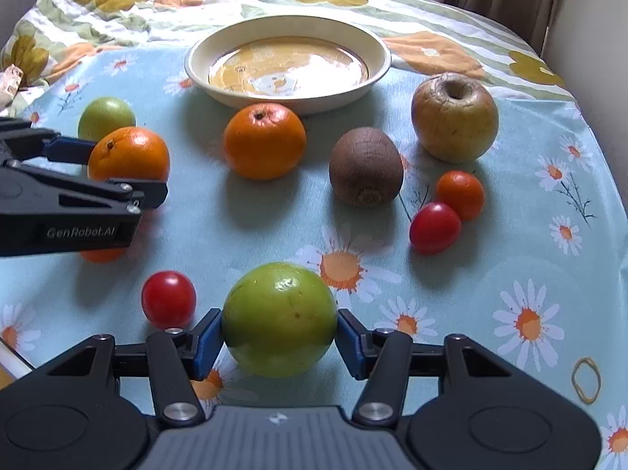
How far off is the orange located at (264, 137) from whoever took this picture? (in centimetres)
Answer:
20.7 cm.
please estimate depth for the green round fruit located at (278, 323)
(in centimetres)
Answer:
11.3 cm.
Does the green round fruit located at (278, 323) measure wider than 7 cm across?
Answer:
No.
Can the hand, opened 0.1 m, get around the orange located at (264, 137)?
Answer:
Yes.
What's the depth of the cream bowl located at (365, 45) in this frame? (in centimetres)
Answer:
30.2 cm.
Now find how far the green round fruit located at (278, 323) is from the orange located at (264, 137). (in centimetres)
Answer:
13.4 cm.
